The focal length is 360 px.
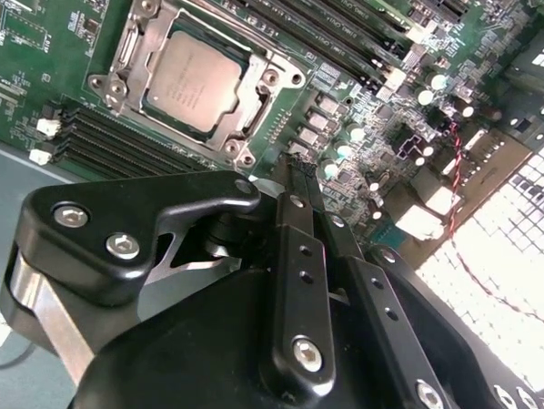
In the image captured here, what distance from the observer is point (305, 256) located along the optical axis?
0.092 meters

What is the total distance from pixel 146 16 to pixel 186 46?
23mm

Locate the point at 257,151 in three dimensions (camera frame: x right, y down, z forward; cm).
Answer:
(-0.9, -3.2, 21.7)

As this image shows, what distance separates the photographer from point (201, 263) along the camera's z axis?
10.6cm

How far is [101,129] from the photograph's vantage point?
0.676 ft

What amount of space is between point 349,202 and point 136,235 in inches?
7.12

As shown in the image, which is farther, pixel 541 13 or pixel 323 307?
pixel 541 13

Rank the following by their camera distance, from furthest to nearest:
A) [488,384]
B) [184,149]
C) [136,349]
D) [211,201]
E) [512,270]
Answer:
[184,149], [512,270], [211,201], [488,384], [136,349]

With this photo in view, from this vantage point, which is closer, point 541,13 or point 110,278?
point 110,278

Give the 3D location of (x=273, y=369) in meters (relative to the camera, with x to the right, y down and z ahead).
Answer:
(0.000, 0.028, 0.061)

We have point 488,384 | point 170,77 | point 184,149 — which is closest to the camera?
point 488,384

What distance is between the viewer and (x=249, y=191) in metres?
0.114

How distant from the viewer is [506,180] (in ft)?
0.616

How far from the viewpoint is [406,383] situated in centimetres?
6.5

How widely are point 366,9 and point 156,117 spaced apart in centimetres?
12.4

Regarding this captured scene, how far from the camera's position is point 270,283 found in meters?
0.083

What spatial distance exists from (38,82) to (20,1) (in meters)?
0.039

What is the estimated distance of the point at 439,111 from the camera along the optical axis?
0.201 metres

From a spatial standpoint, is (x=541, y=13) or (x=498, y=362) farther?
(x=541, y=13)

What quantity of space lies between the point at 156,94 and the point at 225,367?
0.164 metres

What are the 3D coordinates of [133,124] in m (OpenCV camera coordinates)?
(-0.081, -0.047, 0.207)

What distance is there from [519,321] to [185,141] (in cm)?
18.8

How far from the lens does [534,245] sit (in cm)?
16.1
